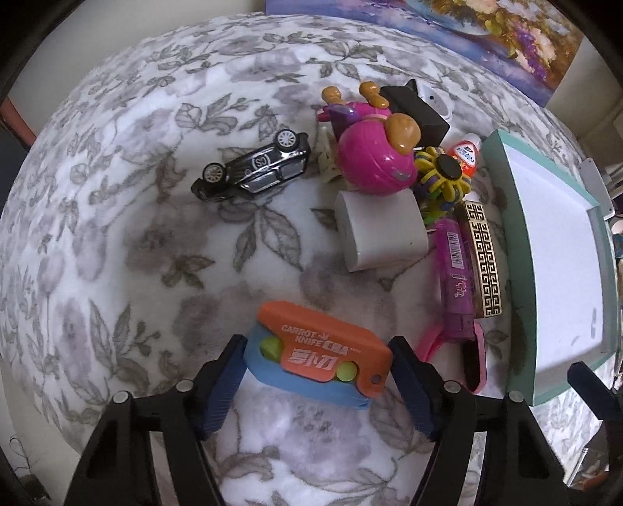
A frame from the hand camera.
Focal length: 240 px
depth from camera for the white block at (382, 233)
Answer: 114 millimeters
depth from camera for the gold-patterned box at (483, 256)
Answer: 128 millimeters
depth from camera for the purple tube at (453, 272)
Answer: 120 millimeters
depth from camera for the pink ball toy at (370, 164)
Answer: 90 millimeters
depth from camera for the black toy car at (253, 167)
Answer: 115 millimeters
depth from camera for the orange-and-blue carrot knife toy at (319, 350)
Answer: 100 millimeters
